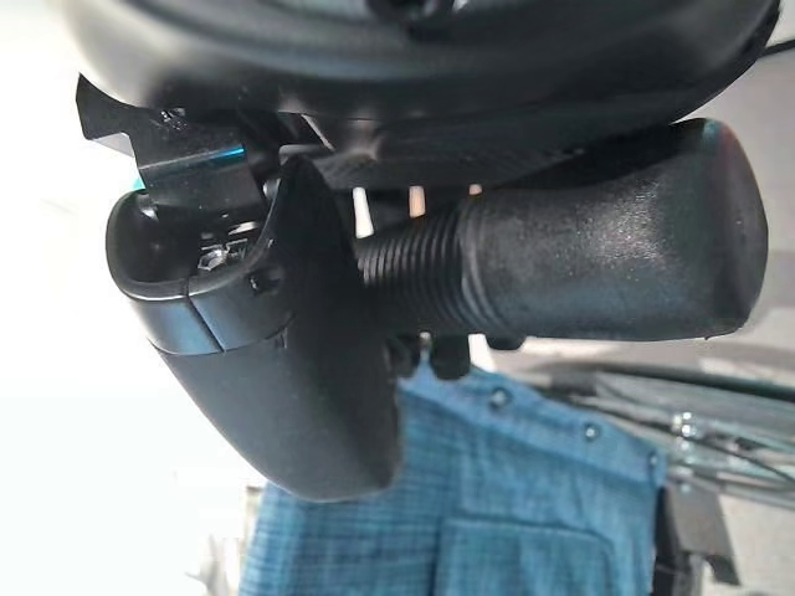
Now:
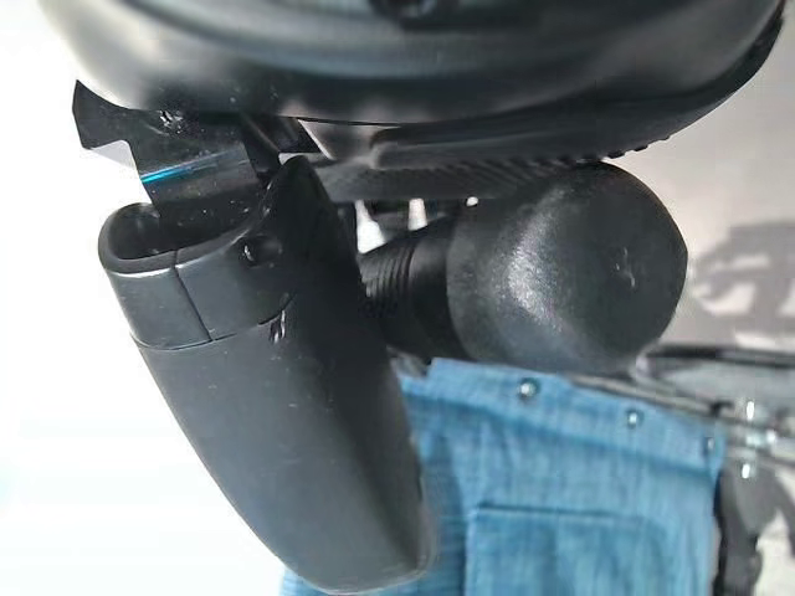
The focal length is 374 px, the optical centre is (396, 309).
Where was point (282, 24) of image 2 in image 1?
moved
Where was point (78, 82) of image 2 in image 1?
on the gripper
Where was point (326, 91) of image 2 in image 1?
on the gripper
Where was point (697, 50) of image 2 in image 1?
on the gripper
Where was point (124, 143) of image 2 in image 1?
on the gripper
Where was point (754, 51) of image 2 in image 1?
on the gripper
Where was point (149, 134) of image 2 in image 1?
on the gripper
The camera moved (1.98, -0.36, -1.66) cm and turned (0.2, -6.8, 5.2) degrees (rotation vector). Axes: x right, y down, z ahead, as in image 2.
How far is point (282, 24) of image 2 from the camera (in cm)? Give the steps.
Match in image 1: it moved, so can't triangulate
Depth by eye ~ 4.2 cm
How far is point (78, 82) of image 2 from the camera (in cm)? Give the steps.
Match in image 1: it moves with the camera, so can't triangulate
Depth by eye ~ 5.4 cm
